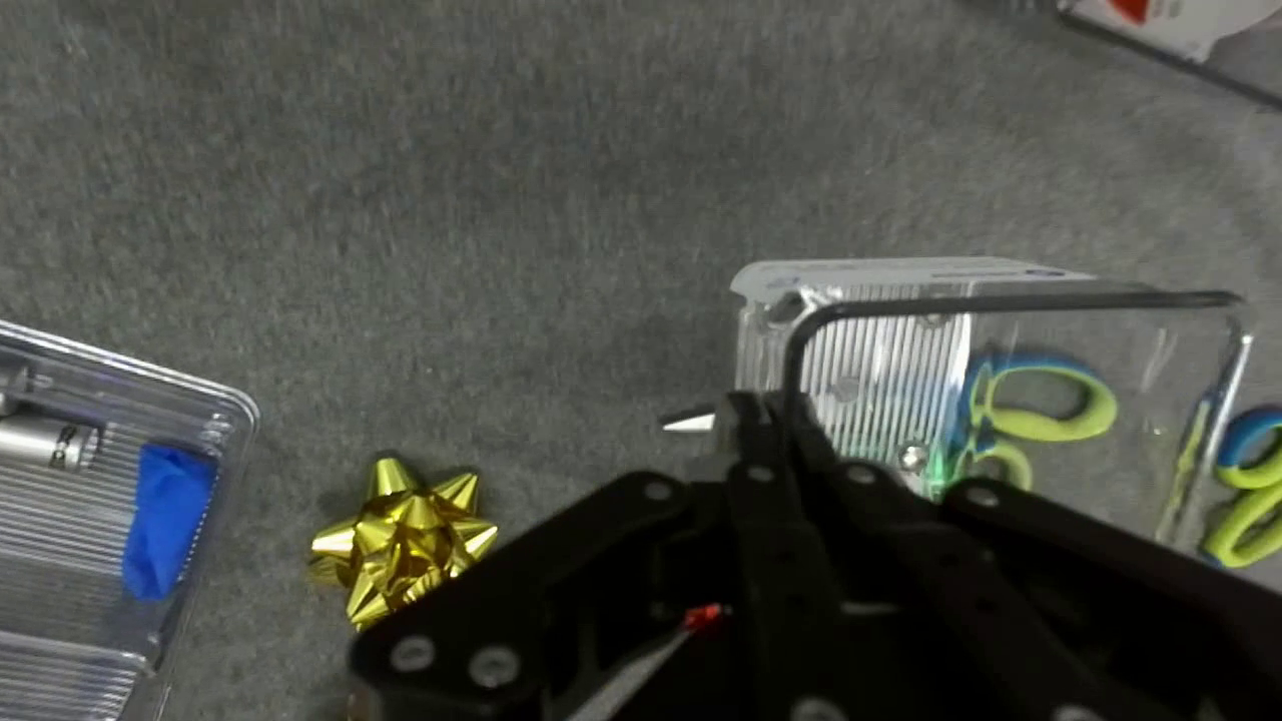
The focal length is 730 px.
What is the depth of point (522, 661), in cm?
8.6
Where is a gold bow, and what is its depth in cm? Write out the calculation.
Pixel: (406, 547)
Opposite edges: (314, 576), (477, 484)
Span in the image = √((477 - 314)² + (576 - 484)²) = 187 px
Physical span ≈ 6.8 cm
Distance = focal length × physical span / span in the image = 730 × 6.8 / 187 = 26.5 cm
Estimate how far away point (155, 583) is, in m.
0.252
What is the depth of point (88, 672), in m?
0.267
